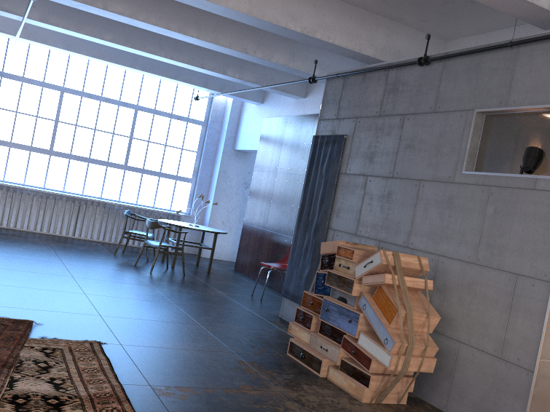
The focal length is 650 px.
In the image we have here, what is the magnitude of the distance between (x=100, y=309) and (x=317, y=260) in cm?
263

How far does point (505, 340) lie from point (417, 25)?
4270 mm

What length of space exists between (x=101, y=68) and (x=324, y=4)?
24.9 feet

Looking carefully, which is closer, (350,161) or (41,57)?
(350,161)

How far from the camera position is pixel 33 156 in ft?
43.8

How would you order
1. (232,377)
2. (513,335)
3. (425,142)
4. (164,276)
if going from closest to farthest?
(513,335) → (232,377) → (425,142) → (164,276)

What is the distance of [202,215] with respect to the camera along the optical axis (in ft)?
48.5

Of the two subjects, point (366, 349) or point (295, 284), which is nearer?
point (366, 349)

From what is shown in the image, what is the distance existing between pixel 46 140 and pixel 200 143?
3.24 m

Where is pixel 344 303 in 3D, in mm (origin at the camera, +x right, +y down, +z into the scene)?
(657, 921, 6067)

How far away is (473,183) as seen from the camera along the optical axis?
5.75 m

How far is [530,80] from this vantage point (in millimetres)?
5346

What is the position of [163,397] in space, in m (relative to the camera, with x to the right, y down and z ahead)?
(-0.79, 1.37, 4.63)

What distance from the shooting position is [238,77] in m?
11.1

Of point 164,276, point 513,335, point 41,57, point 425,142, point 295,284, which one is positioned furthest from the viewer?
point 41,57

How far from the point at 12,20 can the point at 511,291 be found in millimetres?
9801

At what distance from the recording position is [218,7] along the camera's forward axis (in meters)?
7.03

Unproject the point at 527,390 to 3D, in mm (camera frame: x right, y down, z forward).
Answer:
(1925, 1410, 4812)

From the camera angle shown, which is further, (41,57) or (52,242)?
(41,57)

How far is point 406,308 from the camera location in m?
5.34

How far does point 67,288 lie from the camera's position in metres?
7.99

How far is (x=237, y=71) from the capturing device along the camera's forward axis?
36.4 ft

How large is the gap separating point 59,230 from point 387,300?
950cm
